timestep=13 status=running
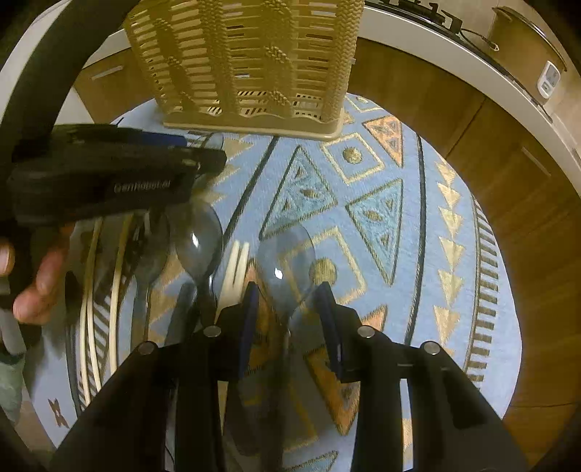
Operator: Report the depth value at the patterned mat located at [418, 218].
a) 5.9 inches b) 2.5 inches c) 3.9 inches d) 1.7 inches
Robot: a
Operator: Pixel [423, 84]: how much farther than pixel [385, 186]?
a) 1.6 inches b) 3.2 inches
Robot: b
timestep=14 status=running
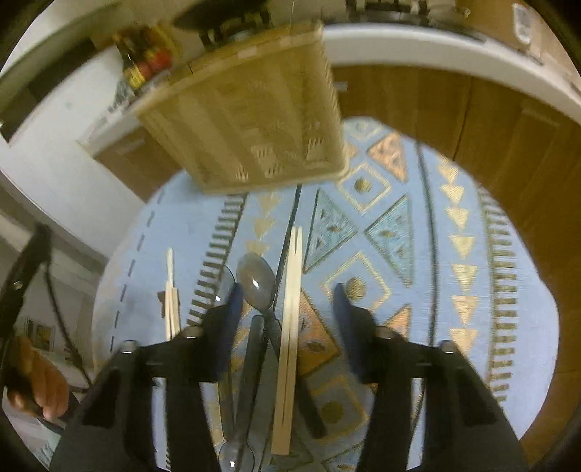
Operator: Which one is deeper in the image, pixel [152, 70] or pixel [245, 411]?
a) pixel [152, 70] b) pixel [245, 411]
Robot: a
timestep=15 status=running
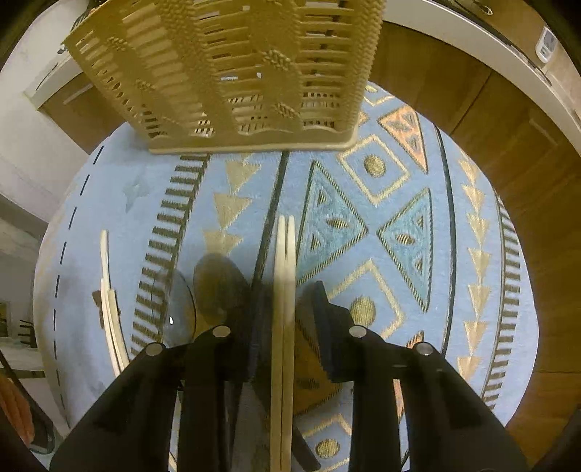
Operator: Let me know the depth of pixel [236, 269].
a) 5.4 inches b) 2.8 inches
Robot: a
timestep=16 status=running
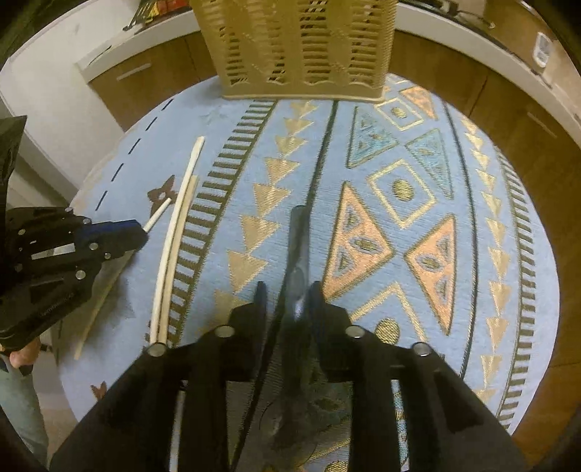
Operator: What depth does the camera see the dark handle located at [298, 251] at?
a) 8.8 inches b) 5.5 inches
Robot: b
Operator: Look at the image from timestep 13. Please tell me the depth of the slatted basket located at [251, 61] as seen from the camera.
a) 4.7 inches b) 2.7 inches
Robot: a
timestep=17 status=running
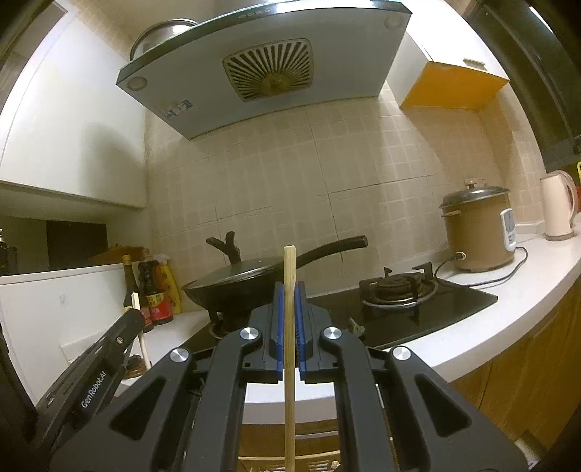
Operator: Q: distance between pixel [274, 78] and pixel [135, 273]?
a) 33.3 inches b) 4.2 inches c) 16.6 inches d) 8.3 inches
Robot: a
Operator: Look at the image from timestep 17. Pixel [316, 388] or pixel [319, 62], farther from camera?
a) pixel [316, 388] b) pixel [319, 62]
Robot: b
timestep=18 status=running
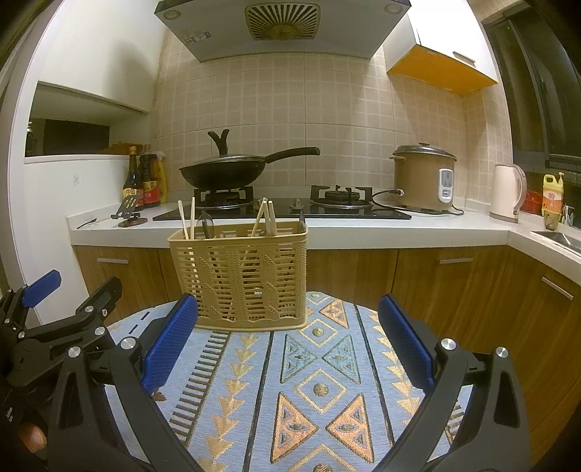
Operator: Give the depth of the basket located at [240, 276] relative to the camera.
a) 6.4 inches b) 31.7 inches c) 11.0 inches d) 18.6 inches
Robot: c
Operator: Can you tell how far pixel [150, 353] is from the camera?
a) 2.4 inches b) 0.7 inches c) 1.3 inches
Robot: a
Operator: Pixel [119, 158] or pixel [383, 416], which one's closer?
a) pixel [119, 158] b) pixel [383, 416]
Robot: b
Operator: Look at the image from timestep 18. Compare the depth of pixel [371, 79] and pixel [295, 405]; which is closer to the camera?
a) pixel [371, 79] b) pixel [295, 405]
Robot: b
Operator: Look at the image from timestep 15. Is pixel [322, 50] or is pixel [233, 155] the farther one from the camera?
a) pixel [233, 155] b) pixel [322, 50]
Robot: a
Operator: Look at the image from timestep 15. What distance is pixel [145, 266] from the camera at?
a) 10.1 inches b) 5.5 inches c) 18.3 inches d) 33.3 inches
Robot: b
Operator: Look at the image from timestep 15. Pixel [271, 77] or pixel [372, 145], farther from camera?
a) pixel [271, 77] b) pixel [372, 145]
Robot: b
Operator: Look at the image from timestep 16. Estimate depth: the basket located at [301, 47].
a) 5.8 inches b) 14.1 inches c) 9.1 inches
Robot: a
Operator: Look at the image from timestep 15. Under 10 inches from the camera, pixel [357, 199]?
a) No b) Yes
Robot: b
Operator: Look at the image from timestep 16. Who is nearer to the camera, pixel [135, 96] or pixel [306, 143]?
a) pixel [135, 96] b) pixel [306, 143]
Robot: b
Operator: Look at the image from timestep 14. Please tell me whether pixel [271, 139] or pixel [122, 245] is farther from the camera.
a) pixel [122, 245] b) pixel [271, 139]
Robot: a
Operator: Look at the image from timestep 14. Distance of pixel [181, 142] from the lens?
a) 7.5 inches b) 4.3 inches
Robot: a
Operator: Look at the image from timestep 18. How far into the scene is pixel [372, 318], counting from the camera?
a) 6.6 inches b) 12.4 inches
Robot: b
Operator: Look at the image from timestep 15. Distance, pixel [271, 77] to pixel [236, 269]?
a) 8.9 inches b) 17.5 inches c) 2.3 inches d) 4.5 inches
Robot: d
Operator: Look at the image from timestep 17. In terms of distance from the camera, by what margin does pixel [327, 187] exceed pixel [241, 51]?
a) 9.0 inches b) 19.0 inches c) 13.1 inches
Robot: c
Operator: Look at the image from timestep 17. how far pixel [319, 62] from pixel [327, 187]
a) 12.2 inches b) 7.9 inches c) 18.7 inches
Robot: c
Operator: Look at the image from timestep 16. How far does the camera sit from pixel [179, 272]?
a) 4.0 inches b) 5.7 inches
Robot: b
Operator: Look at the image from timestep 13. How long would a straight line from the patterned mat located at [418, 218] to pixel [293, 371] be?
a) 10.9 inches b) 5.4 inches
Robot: b
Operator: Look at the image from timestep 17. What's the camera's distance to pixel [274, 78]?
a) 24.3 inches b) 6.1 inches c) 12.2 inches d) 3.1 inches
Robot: a
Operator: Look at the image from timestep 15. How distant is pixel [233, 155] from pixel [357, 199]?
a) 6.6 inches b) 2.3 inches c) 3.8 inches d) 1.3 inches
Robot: c
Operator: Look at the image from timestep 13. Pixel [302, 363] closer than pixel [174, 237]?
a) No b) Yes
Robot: b
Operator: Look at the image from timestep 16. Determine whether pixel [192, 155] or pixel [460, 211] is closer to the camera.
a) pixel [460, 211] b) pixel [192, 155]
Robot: a
